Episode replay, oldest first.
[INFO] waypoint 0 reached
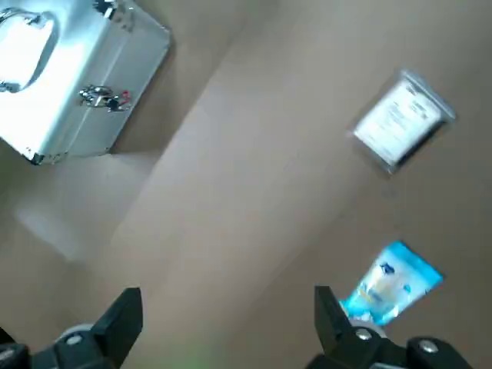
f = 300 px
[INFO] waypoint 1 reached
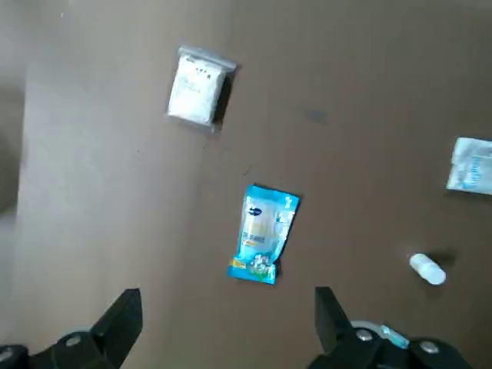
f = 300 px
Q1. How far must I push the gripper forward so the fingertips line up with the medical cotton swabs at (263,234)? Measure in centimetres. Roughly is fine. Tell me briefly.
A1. Roughly 37 centimeters.

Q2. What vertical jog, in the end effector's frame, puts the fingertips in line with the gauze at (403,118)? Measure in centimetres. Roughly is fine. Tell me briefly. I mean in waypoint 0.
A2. A correction of 12 centimeters up.

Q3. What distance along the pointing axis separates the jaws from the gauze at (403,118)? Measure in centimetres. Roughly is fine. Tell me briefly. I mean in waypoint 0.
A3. Estimated 27 centimeters.

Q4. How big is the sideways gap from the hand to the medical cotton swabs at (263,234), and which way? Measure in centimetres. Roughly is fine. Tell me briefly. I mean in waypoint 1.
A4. Probably 4 centimeters right.

